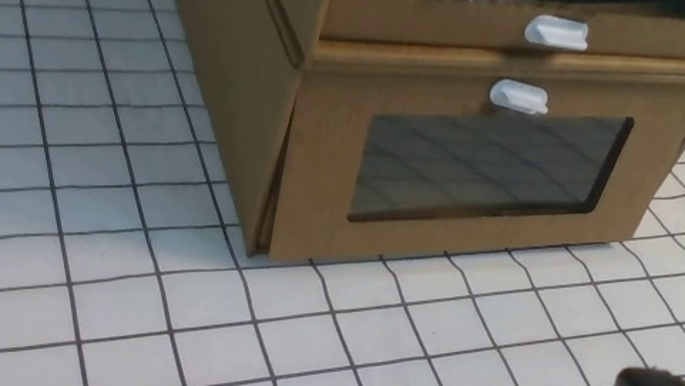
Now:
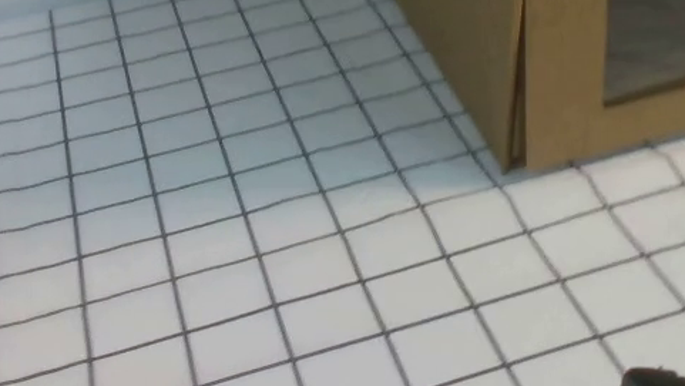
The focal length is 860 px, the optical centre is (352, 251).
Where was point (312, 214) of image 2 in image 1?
[44, 257]
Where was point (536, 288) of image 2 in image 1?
[248, 382]
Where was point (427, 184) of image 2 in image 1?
[171, 251]
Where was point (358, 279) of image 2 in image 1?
[75, 340]
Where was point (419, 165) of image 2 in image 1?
[168, 229]
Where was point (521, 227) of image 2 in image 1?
[250, 316]
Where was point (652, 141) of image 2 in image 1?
[386, 257]
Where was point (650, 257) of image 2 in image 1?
[356, 369]
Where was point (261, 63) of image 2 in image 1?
[30, 72]
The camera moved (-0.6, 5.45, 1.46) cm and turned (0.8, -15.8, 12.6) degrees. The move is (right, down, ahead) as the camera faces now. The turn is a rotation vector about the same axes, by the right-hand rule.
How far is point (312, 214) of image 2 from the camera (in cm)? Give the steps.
Match in image 1: (44, 257)
Lens distortion: small
Without the rotation = (44, 257) rotated by (-0.8, 15.8, -12.6) degrees = (301, 307)
Disparity in y = 307 - 214 = 93 px
Pixels from centre = 307 - 251 = 56 px
Depth = (focal length * move down - pixels from centre * move ahead) / disparity = (860 * 5.45 - 56 * 1.46) / 93 = (4687 - 81.76) / 93 = 4605.24 / 93 = 49.5 cm
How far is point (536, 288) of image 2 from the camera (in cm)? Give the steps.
Match in image 1: (248, 382)
Lens distortion: small
Without the rotation = (248, 382) rotated by (-0.8, 15.8, -12.6) degrees = (518, 389)
Disparity in y = 389 - 288 = 101 px
Pixels from centre = 389 - 251 = 138 px
Depth = (focal length * move down - pixels from centre * move ahead) / disparity = (860 * 5.45 - 138 * 1.46) / 101 = (4687 - 201.48) / 101 = 4485.52 / 101 = 44.4 cm
